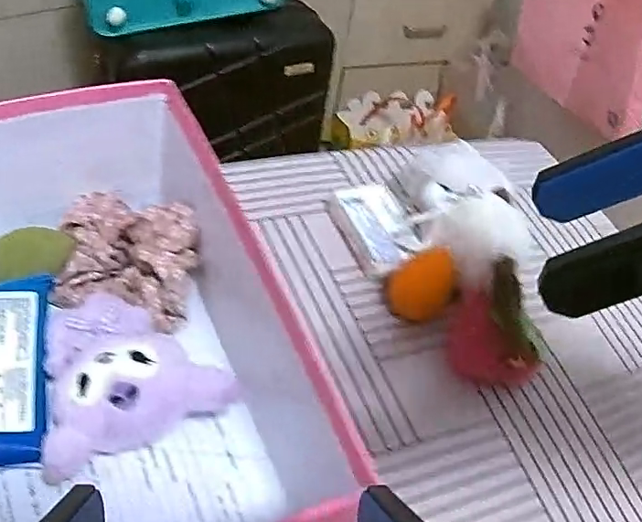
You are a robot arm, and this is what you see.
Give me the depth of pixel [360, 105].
Pixel [360, 105] sits about 1414 mm away.

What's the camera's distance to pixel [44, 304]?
Maybe 369 mm.

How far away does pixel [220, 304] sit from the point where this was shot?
Around 374 mm.

